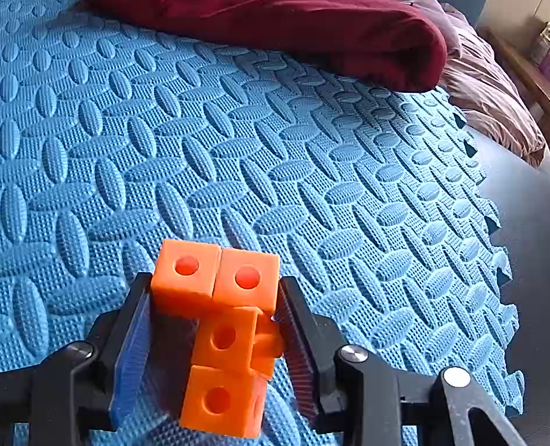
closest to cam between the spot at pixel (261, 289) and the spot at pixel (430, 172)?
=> The spot at pixel (261, 289).
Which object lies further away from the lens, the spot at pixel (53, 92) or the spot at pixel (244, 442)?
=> The spot at pixel (53, 92).
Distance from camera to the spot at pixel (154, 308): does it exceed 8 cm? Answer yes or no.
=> Yes.
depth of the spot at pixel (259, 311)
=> 10.3 cm.
